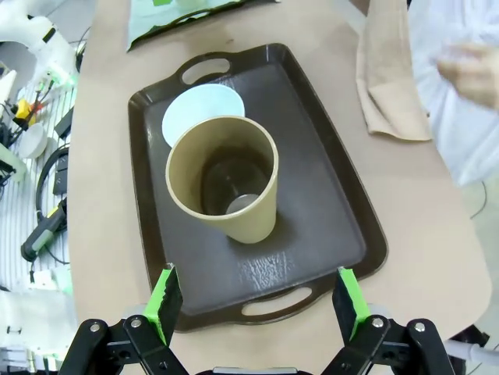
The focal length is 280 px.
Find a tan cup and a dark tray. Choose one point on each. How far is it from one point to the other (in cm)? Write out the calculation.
Tan cup: at (222, 166), depth: about 29.5 cm
Dark tray: at (328, 230), depth: about 34.0 cm
Difference across the image: about 14.6 cm
Depth difference = 34.0 - 29.5 = 4.5 cm
Distance = sqrt(difference across the image^2 + depth difference^2) = sqrt(14.6^2 + 4.5^2) = 15.3 cm
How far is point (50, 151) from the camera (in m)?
0.671
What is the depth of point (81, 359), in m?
0.068
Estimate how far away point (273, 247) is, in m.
0.343
